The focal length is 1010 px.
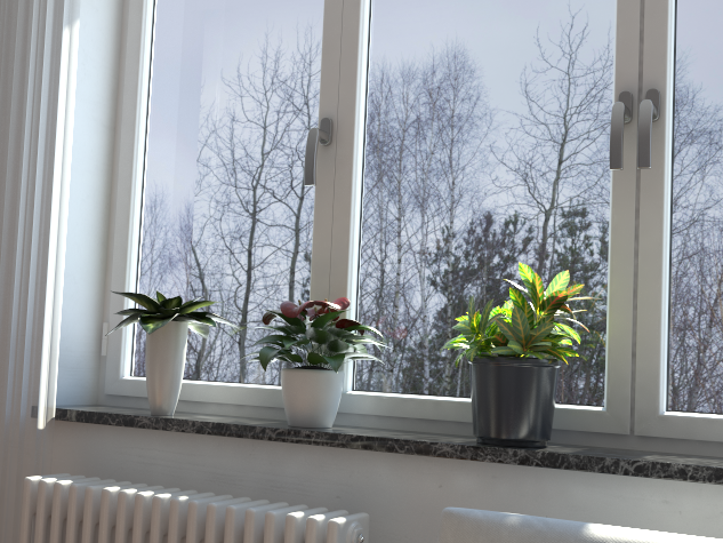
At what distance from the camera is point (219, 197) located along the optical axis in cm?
279

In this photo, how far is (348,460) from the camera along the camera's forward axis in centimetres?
224

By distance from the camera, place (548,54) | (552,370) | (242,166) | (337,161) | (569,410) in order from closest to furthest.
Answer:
1. (552,370)
2. (569,410)
3. (548,54)
4. (337,161)
5. (242,166)

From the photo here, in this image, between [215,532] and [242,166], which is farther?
[242,166]

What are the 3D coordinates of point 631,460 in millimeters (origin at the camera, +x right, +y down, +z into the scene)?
(508, 356, 1930)

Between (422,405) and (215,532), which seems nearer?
(215,532)

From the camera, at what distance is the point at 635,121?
224cm

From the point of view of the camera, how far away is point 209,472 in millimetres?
2409

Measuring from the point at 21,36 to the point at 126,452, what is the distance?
45.8 inches

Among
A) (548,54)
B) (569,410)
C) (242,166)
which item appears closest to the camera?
(569,410)

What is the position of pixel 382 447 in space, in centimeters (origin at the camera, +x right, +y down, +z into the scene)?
(4, 38, 217)

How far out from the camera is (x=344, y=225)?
255 cm

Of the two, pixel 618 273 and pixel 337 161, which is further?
pixel 337 161

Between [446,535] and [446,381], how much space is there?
0.68 metres

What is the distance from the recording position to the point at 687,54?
2.24m

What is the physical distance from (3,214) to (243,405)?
830mm

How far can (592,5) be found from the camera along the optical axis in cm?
236

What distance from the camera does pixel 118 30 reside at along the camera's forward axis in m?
2.97

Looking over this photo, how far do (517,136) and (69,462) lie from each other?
55.6 inches

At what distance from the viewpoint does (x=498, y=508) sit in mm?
2072

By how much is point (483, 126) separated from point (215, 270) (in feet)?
2.76

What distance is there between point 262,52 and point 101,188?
61cm

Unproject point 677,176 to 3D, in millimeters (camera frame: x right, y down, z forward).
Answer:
(685, -205, 2228)
